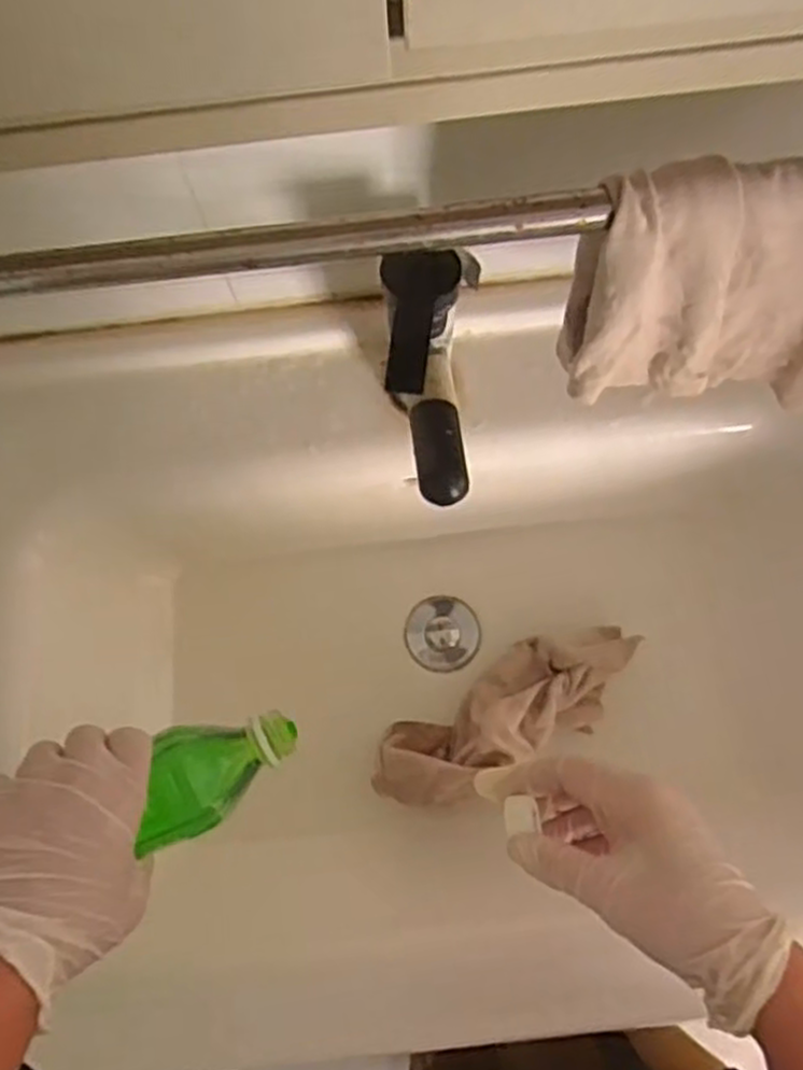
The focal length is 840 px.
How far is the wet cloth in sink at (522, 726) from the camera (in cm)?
64.0
